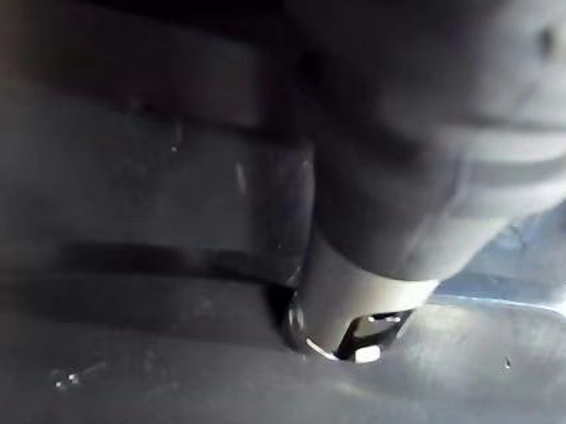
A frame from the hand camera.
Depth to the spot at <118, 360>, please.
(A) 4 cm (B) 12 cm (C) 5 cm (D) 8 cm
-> (B)
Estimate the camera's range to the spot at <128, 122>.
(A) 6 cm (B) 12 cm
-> (B)
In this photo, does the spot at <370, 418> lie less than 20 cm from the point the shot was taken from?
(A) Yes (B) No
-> (A)
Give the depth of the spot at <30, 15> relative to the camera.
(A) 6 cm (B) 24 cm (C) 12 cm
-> (C)
